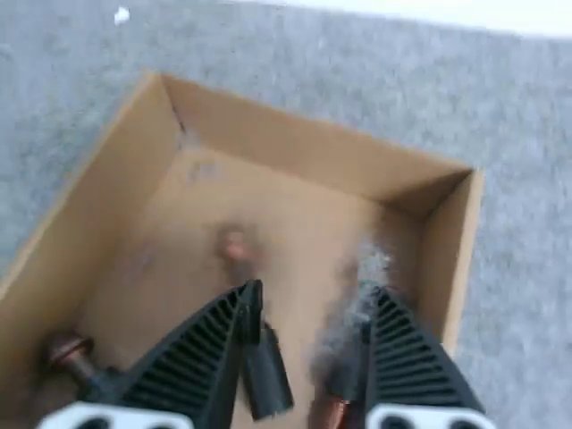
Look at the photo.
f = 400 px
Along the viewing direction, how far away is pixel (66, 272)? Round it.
approximately 7 inches
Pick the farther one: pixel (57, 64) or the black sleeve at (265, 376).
pixel (57, 64)
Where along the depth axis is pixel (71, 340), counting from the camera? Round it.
approximately 6 inches
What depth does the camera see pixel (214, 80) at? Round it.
approximately 10 inches
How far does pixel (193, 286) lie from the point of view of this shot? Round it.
approximately 8 inches
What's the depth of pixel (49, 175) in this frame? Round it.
approximately 9 inches
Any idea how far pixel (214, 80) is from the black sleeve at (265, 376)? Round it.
approximately 7 inches
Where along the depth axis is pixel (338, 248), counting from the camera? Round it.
approximately 8 inches
